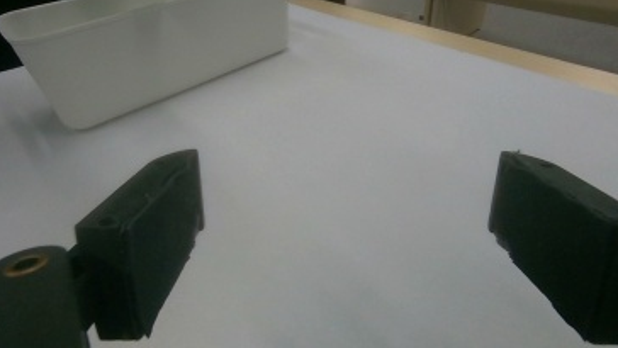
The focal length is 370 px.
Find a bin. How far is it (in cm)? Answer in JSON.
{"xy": [148, 34], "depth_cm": 33.8}
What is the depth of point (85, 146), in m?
0.328
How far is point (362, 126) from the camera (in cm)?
32.8
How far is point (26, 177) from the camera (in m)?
0.299
